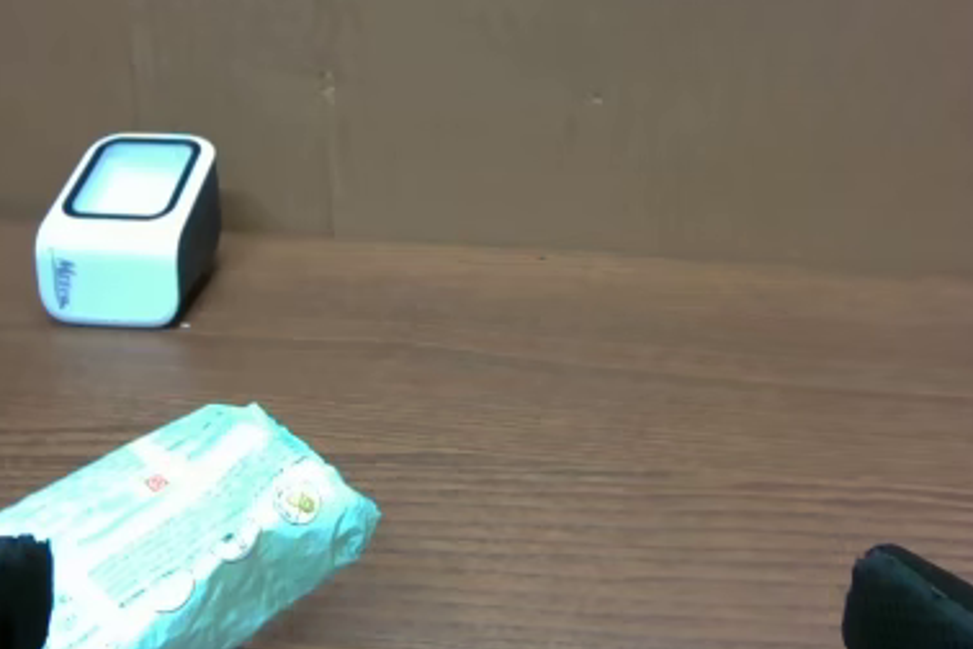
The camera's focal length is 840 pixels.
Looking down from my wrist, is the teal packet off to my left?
yes
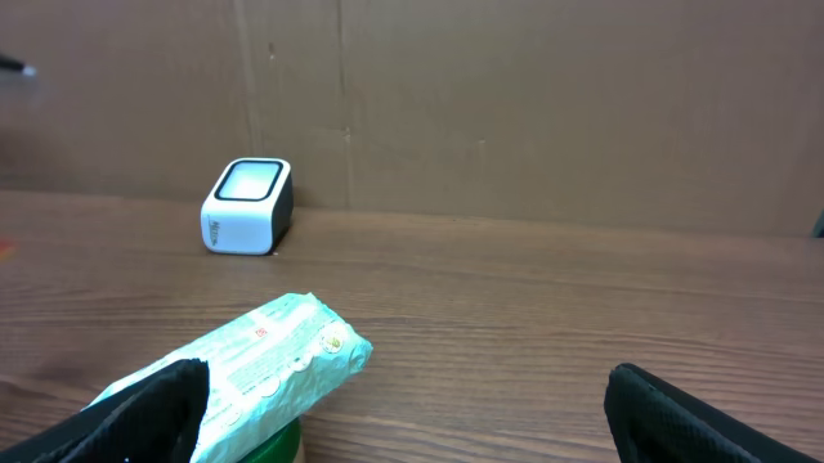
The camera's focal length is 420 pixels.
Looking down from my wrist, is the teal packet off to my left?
yes
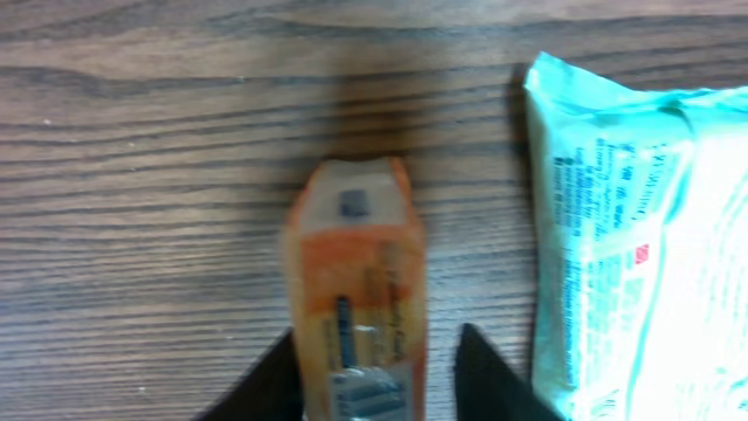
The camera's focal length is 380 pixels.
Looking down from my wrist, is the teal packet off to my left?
no
